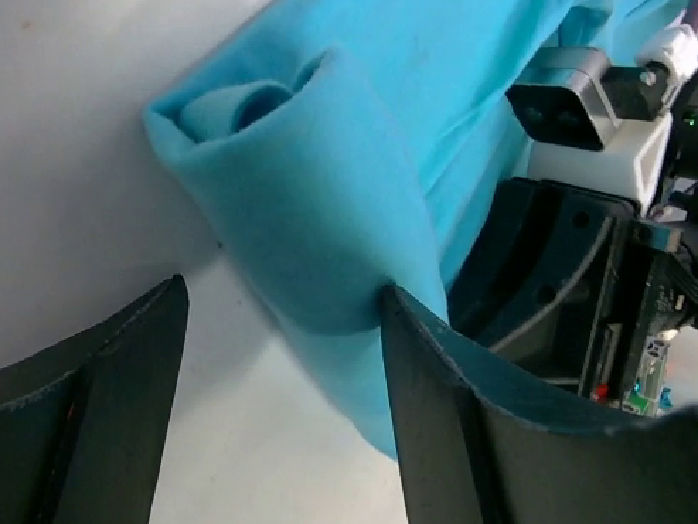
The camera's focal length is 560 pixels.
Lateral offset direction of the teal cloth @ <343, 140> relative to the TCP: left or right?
Right.
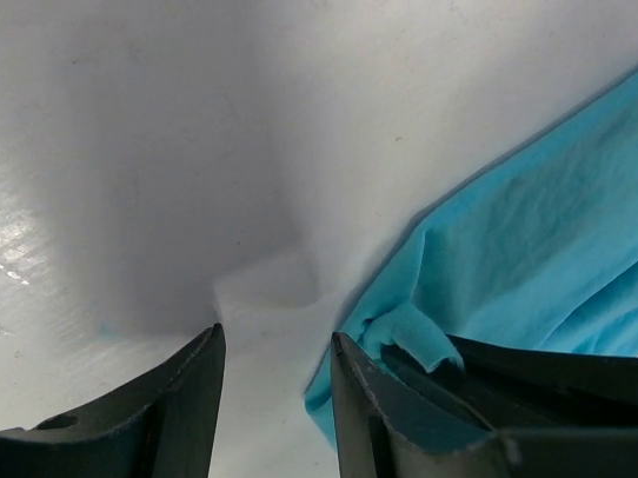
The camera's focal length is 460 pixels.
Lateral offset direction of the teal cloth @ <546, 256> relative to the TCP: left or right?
Right.
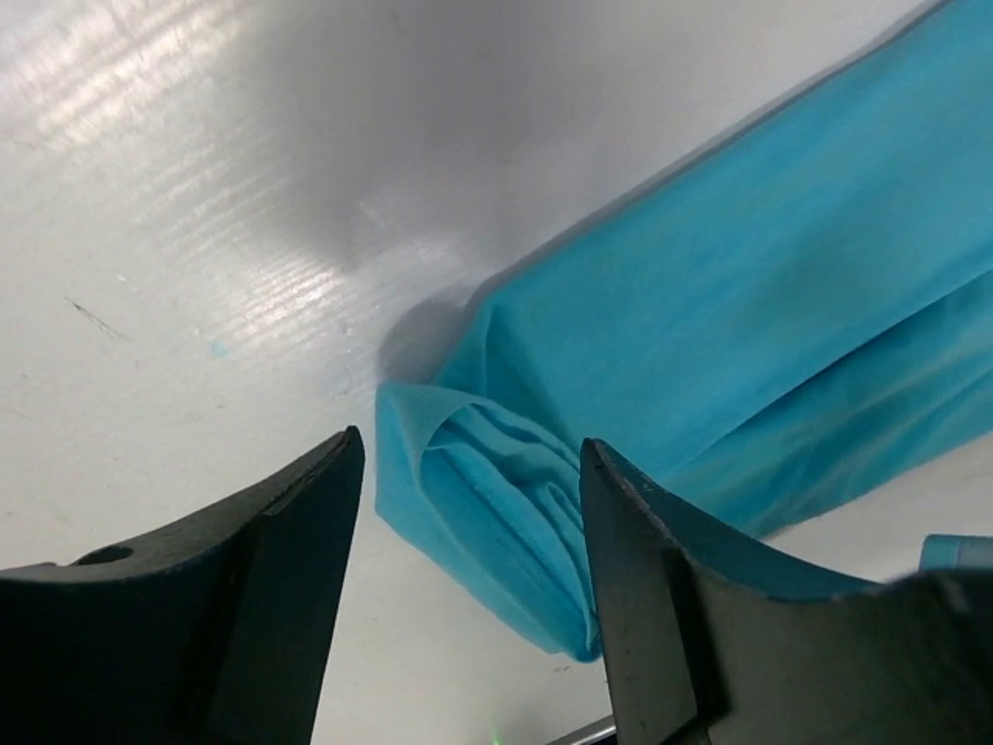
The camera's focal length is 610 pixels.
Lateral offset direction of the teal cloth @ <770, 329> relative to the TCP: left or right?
Right.
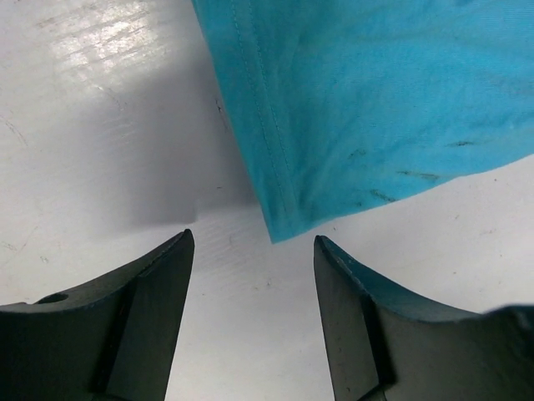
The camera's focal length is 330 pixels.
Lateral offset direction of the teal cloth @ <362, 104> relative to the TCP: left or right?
Right.
